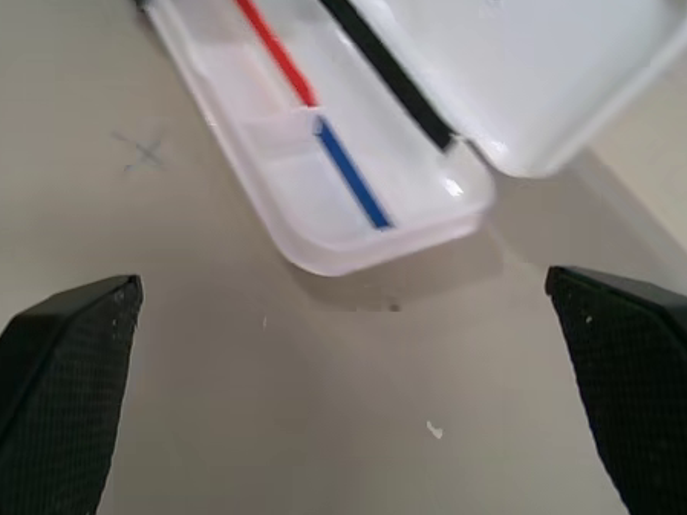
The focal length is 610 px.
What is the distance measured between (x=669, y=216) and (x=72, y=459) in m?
0.327

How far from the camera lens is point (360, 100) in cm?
29.0

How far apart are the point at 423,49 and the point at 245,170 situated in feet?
0.353

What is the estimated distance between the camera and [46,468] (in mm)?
65

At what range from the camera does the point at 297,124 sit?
0.259m

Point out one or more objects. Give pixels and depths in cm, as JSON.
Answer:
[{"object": "case", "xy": [323, 162], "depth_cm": 26.3}]

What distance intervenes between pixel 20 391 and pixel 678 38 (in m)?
0.223

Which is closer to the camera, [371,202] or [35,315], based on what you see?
[35,315]

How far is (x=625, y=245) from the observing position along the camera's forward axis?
0.297m

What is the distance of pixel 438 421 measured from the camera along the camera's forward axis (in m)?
0.200

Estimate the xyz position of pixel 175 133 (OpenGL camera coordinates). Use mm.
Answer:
(-72, 53, -249)

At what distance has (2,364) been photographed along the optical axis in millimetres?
65

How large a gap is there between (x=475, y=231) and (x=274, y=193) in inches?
3.63

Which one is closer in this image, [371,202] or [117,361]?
[117,361]

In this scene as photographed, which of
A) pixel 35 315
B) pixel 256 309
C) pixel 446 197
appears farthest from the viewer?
pixel 446 197

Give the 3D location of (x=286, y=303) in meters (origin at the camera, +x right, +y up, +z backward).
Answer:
(-0.020, -0.016, -0.214)

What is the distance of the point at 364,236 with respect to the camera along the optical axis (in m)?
0.248

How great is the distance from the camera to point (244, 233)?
228 millimetres
